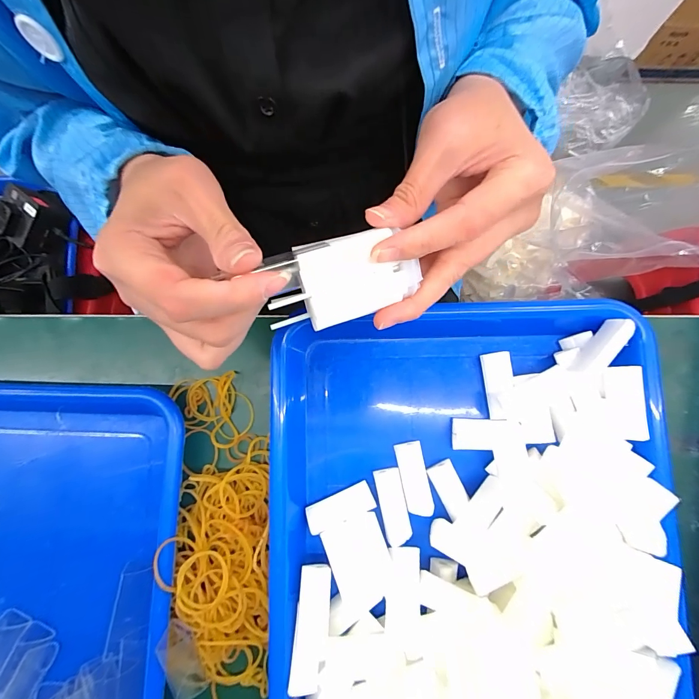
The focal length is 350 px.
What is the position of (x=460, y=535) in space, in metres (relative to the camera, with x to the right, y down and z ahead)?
(0.071, 0.118, 0.221)

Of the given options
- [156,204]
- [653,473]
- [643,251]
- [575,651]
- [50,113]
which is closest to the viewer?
[156,204]

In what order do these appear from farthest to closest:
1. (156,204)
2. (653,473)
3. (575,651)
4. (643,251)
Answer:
(643,251), (653,473), (575,651), (156,204)

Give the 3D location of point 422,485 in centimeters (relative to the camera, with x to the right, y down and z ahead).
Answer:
(5.0, 9.2, 23.4)

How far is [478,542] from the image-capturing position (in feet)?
0.714

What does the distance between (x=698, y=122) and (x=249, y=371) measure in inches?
62.12

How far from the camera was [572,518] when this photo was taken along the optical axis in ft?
0.701

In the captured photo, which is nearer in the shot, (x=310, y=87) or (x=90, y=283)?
(x=310, y=87)

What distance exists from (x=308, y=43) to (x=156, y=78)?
2.90 inches

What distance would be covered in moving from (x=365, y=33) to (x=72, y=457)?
322mm

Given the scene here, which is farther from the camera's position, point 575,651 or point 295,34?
point 575,651

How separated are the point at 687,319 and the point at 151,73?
0.373 meters

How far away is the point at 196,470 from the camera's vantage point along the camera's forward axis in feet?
0.831

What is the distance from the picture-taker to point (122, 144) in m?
0.199

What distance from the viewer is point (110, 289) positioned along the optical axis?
585mm

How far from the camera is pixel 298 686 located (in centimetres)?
20.7

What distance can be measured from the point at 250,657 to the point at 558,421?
0.263m

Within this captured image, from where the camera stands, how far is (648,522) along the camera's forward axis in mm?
205

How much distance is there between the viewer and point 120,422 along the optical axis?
0.256m

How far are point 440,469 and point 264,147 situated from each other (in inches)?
9.07

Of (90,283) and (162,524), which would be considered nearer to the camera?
(162,524)

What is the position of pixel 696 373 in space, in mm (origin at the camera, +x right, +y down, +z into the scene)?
(254, 17, 254)

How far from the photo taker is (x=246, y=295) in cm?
14.1
